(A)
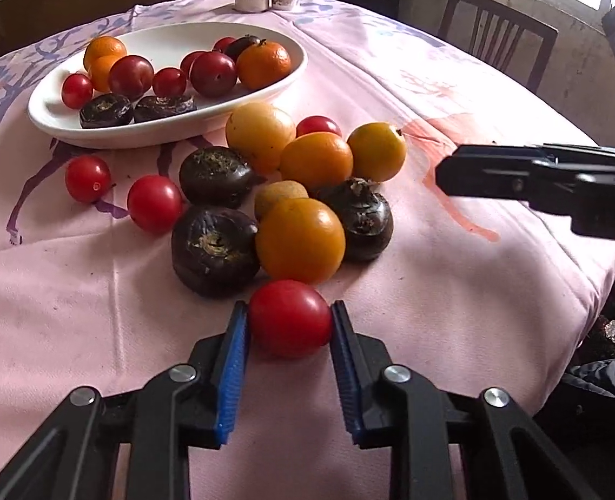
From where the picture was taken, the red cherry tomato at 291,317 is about 0.109 m away.
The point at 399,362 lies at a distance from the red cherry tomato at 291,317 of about 0.049 m.
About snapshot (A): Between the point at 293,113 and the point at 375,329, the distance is 0.190 m.
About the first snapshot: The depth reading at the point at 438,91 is 0.312 m.
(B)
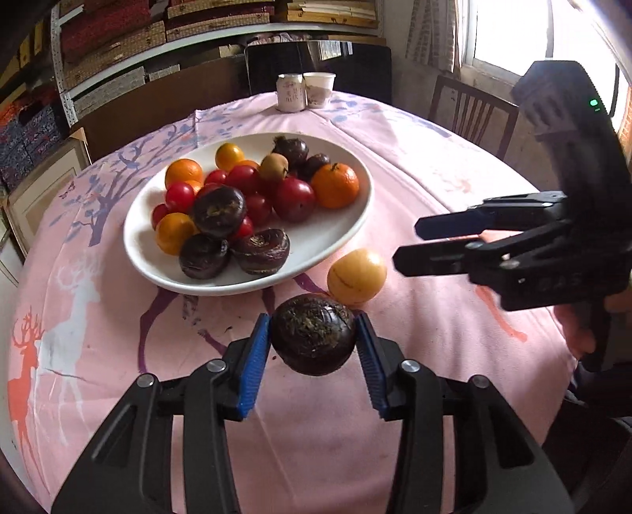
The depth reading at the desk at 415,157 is 0.321 m.
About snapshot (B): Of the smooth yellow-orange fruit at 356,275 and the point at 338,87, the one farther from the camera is the point at 338,87.
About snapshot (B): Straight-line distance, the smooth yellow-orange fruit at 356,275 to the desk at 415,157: 0.268 m.
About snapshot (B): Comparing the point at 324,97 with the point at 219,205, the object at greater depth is the point at 324,97.
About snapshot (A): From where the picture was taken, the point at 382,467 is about 0.096 m away.
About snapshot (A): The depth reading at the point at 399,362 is 0.123 m.
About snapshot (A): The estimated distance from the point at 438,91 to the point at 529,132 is 0.111 m.
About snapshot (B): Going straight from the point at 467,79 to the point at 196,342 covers 1.669 m.
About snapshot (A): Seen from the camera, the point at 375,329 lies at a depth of 0.134 m.
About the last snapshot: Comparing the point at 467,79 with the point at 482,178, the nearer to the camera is the point at 482,178.
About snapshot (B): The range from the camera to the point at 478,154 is 0.342 m.
